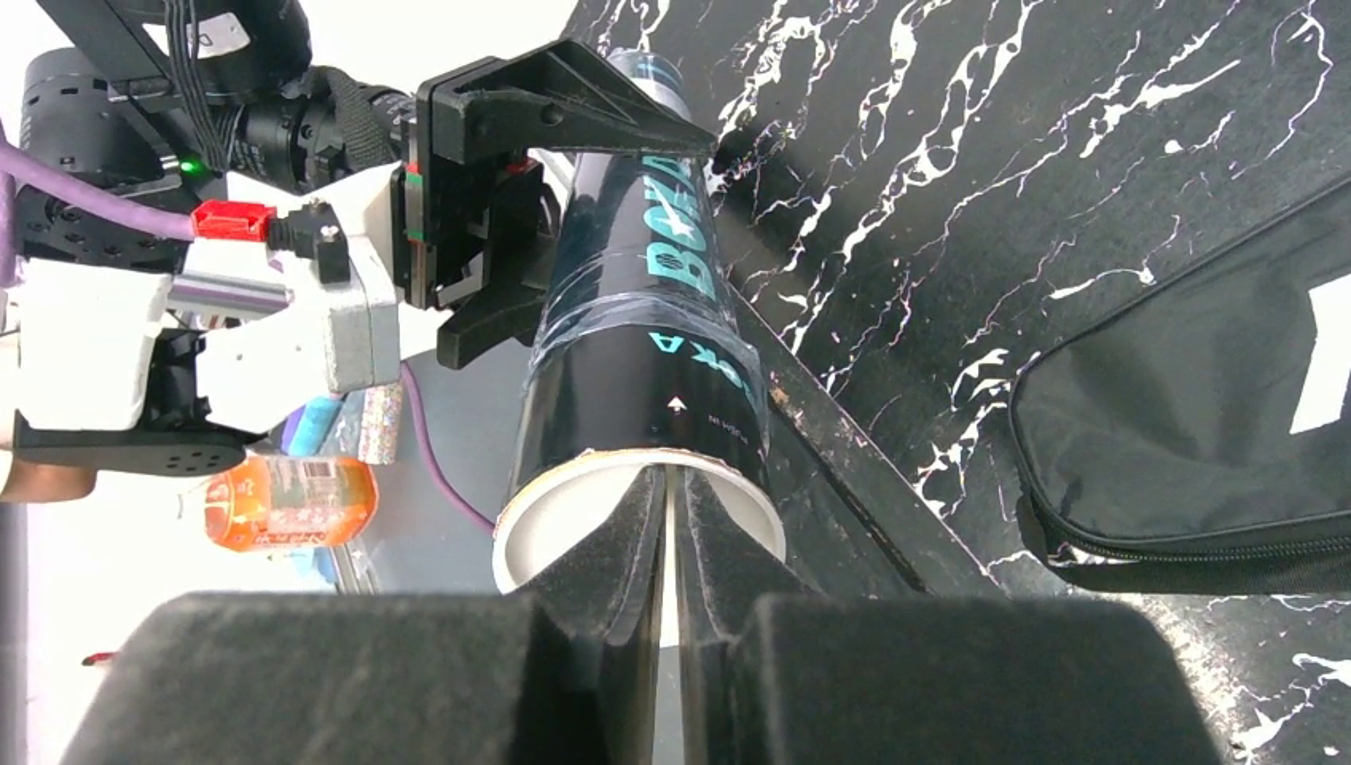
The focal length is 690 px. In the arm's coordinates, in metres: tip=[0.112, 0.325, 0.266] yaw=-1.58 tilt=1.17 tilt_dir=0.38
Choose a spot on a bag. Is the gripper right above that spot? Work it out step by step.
Bag: at (1179, 413)
Where the gripper would land: (1018, 492)
Error right in the image ≈ 0.068 m
Error up in the image ≈ 0.032 m
Image right, in the arm's axes = (cos(yaw), sin(yaw)) = (cos(-1.58), sin(-1.58)) = (-0.009, -1.000)
Image up, in the arm's axes = (-sin(yaw), cos(yaw)) = (1.000, -0.009)
Move = error right × image right + error up × image up = 0.068 × (-0.009, -1.000) + 0.032 × (1.000, -0.009) = (0.031, -0.068) m
New position = tip + move = (0.112, 0.325) + (0.031, -0.068) = (0.143, 0.257) m
Length of the move = √(0.031² + (-0.068)²) = 0.075 m
Lined up (within 0.02 m)? 0.075 ≥ 0.02, so no
